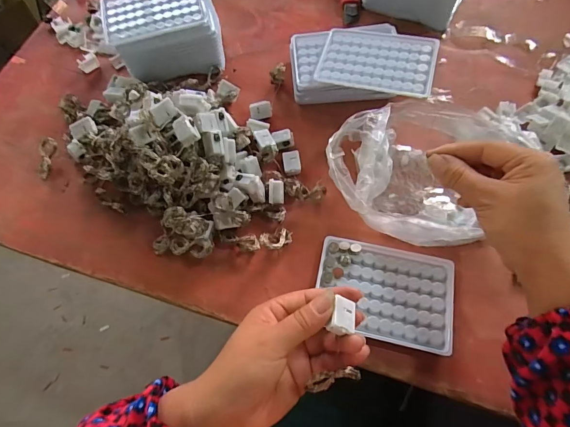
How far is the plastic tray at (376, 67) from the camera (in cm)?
43.8
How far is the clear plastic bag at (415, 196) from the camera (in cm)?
39.9
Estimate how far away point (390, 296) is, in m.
0.360
